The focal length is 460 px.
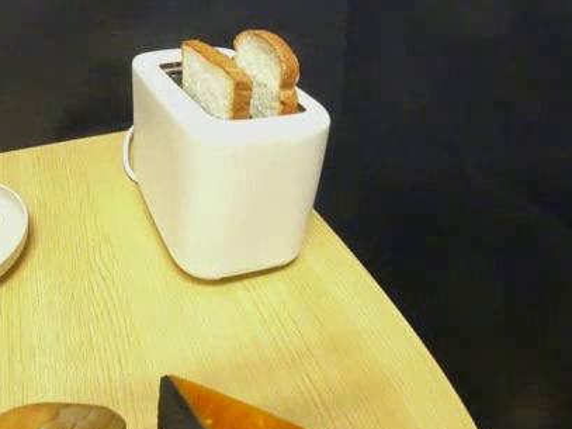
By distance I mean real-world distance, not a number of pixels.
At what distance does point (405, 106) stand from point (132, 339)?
0.555 meters

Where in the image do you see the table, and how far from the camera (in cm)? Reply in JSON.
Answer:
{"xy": [130, 335], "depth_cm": 33.7}

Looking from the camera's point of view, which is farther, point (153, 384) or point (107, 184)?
point (107, 184)

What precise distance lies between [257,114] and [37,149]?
0.373 m

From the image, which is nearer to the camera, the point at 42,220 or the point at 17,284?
the point at 17,284

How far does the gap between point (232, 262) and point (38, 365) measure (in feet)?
0.610

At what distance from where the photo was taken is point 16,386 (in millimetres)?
272

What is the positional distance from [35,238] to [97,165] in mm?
164

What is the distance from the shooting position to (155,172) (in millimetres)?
410

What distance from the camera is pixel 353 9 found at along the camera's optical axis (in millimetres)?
663

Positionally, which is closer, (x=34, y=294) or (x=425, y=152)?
(x=34, y=294)

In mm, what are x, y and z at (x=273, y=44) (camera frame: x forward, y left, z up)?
(327, -1, 143)

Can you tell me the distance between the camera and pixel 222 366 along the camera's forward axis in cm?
33.0

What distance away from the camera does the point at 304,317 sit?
15.12 inches

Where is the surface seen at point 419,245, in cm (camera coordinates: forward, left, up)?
(75.6, -24.0, -5.9)

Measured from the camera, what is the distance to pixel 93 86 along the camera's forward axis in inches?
22.13

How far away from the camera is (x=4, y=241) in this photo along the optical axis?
0.385m

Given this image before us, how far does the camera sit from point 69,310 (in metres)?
0.344
